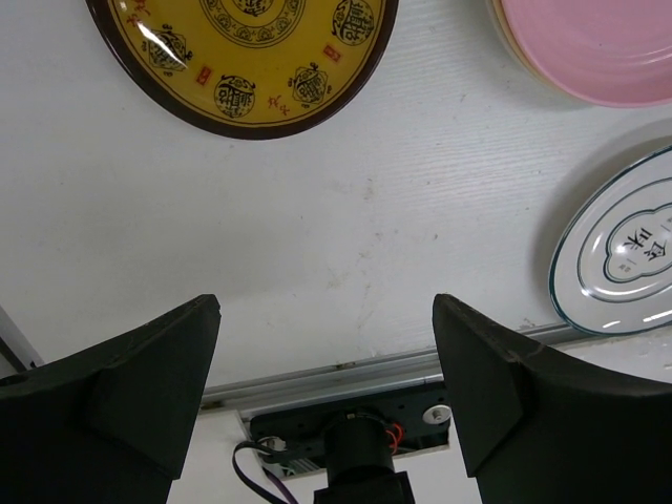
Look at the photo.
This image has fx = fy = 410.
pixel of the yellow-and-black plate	column 252, row 62
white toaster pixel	white toaster not visible
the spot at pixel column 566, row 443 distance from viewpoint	6.1 cm
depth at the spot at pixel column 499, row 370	8.6 cm
